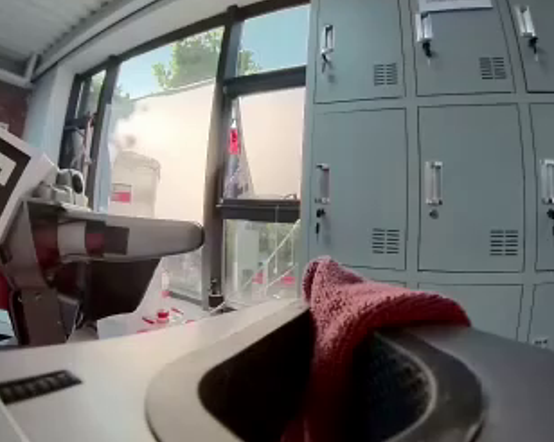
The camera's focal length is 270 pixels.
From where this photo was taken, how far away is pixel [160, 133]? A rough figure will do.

It's about 2.1 m away.

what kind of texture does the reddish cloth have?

bumpy, woven or knitted look

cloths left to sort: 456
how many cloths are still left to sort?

456 cloths

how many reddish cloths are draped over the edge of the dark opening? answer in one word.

one

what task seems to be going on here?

handling a reddish cloth

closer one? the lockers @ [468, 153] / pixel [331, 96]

the lockers @ [468, 153]

